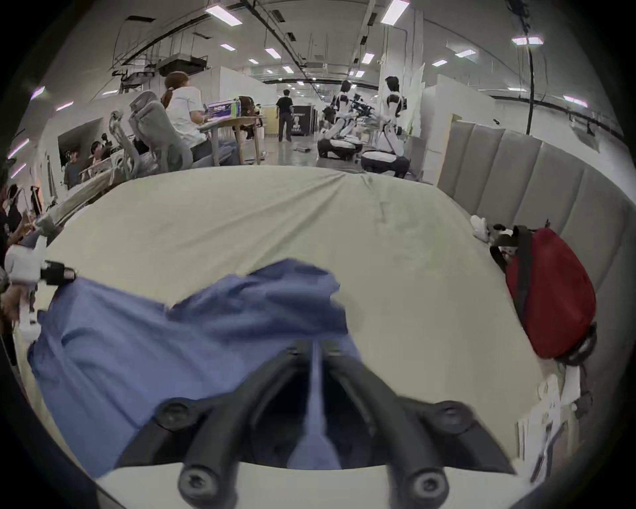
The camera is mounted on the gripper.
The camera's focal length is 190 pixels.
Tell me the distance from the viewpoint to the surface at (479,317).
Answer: 0.214 metres
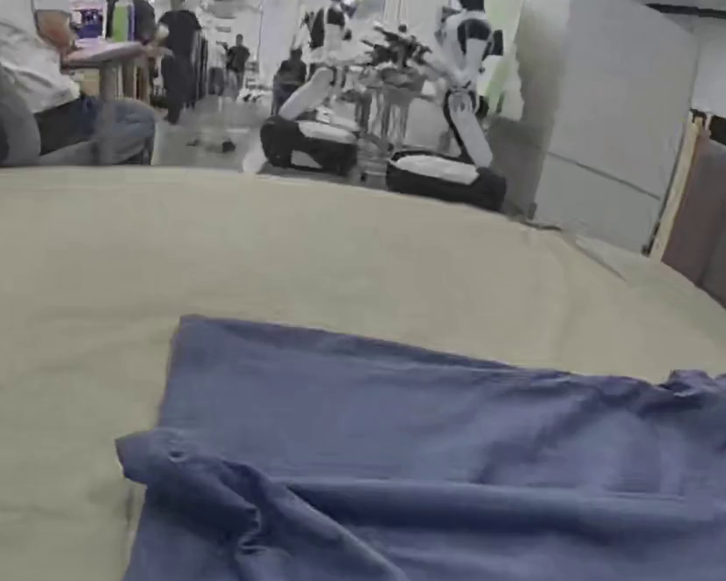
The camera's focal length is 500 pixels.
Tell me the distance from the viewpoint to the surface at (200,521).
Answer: 0.190 metres
